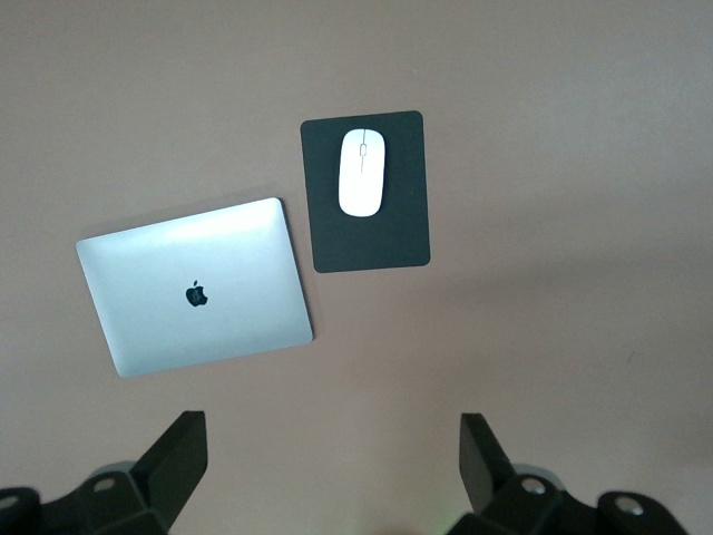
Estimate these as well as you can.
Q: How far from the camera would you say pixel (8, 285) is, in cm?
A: About 63.3 cm.
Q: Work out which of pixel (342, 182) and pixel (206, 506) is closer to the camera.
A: Pixel (342, 182).
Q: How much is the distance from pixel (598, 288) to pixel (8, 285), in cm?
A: About 85.9 cm.
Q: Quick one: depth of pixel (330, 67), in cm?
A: About 56.7 cm.
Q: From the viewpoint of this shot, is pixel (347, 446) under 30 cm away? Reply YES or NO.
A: NO.
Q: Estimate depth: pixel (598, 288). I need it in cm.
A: About 60.8 cm.
